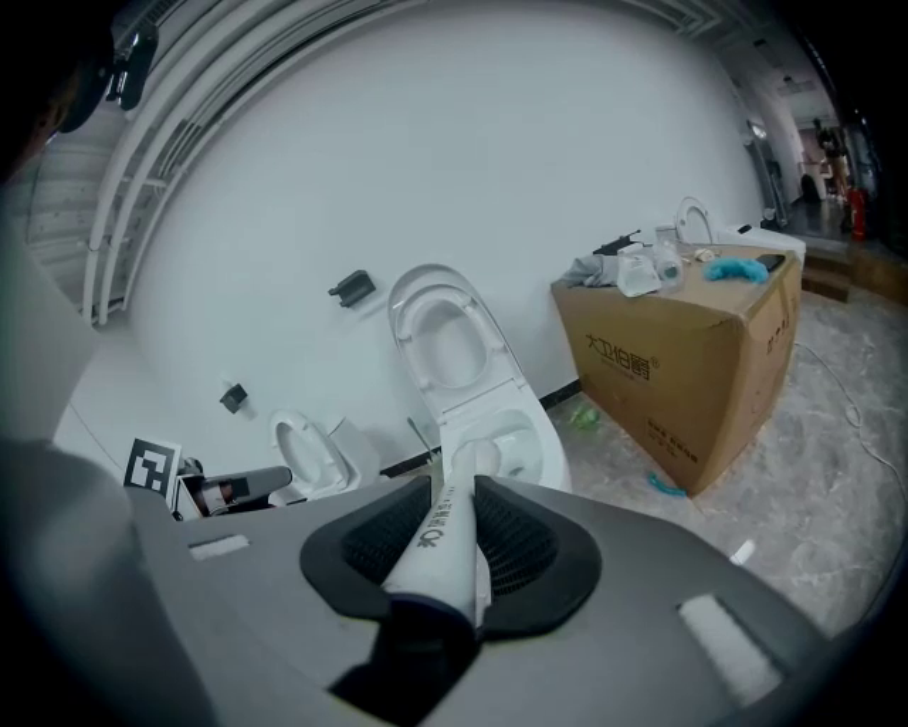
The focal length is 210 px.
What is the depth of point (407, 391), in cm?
111.1
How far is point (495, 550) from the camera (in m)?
0.08
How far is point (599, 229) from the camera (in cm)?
82.6
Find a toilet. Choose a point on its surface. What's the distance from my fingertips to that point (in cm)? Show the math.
Where the fingertips would meet: pixel (440, 468), depth ≈ 10.7 cm
Toilet: pixel (461, 364), depth ≈ 82.2 cm
Forward = object depth − fingertip depth = 82.2 − 10.7 = 71.5 cm
Right of the fingertips ≈ 3.8 cm
Down from the fingertips ≈ -6.6 cm
Distance = √(forward² + right² + down²) = √(71.5² + 3.8² + (-6.6)²) = 71.9 cm
